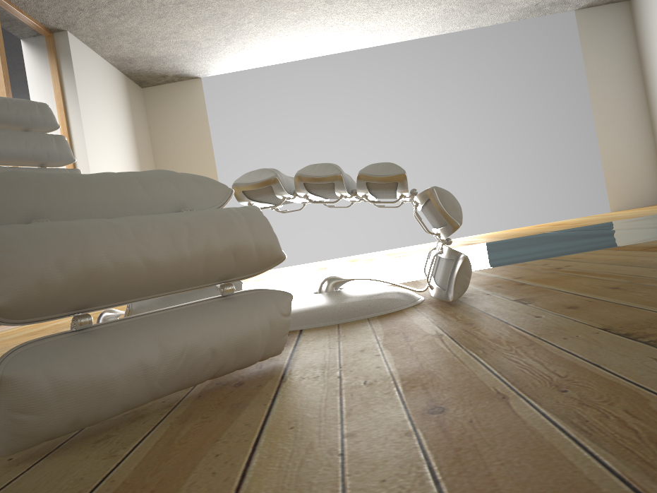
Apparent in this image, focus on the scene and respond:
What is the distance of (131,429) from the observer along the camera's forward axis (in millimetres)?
856

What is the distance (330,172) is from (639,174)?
6982mm

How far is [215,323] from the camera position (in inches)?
39.7

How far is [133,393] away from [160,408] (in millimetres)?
97

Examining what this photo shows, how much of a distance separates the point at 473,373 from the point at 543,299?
64 cm

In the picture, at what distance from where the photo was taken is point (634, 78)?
24.5 feet

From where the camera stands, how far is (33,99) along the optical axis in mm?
4923

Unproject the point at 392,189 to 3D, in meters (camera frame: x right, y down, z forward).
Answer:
(0.16, -0.15, 1.61)

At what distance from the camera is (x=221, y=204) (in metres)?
1.21

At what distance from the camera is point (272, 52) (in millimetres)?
7074

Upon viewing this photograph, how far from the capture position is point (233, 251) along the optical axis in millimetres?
1052

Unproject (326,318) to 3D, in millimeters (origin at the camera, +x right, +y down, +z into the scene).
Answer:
(-6, 184, 1610)

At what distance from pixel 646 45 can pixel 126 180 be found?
25.4ft

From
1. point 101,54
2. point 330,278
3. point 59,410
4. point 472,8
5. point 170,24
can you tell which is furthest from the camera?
point 472,8

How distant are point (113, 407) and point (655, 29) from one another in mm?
7792

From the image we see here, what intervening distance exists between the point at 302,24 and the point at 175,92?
206 centimetres

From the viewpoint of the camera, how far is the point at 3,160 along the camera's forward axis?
2.24 meters

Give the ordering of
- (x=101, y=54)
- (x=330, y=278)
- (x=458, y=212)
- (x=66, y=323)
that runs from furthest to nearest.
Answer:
(x=101, y=54)
(x=66, y=323)
(x=330, y=278)
(x=458, y=212)

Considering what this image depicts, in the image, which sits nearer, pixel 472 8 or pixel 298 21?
pixel 298 21

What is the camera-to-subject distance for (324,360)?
1127mm

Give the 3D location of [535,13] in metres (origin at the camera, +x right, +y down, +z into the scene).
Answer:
(2.44, -2.73, 7.34)

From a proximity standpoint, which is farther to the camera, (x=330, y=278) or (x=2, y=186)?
(x=330, y=278)

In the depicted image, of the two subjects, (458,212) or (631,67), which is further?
(631,67)
